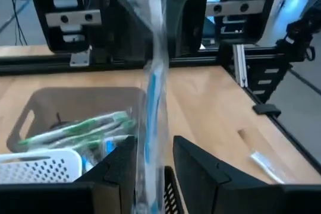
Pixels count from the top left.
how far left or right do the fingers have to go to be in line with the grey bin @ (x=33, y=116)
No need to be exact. Left 0.18 m
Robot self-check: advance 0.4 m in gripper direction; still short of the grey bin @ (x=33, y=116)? No
